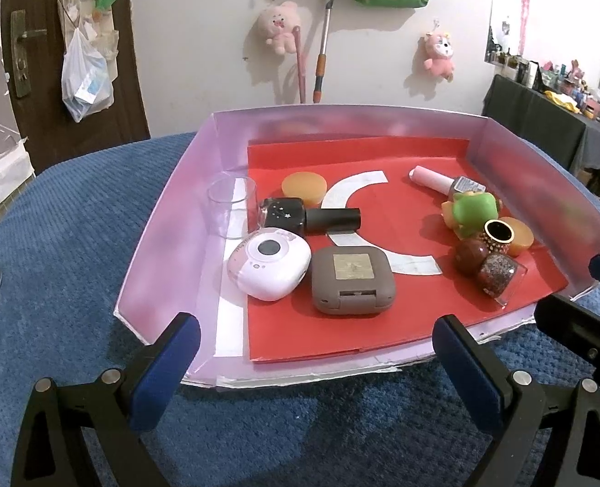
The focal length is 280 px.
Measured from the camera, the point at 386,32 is 966 millimetres away.
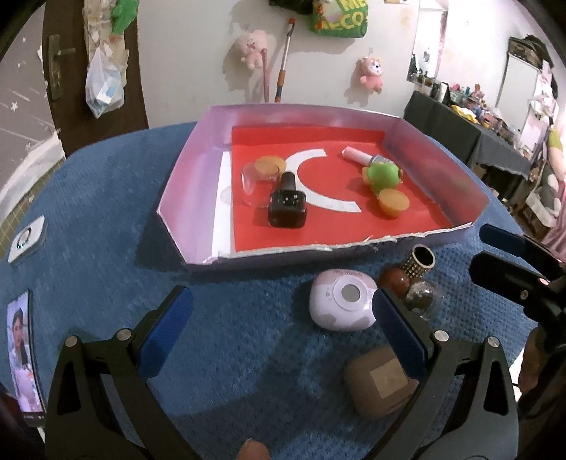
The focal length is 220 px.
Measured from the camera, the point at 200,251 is 179 millimetres away.
